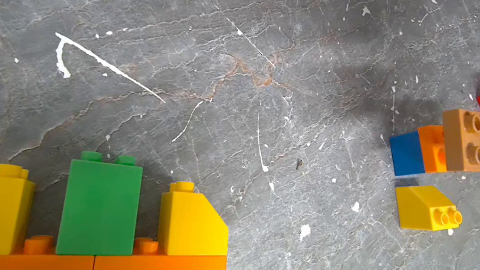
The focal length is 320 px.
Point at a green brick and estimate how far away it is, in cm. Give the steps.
Pixel: (97, 228)
Endpoints: (65, 201), (137, 210)
Size in pixels = √((137 − 65)² + (210 − 201)²) = 73 px
Physical size ≈ 3.1 cm
Distance from the camera = focal length × physical size / size in pixels = 320 × 3.1 / 73 = 13.6 cm
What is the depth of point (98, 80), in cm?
18.2
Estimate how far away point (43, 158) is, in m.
0.16
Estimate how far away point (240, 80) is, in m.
0.22
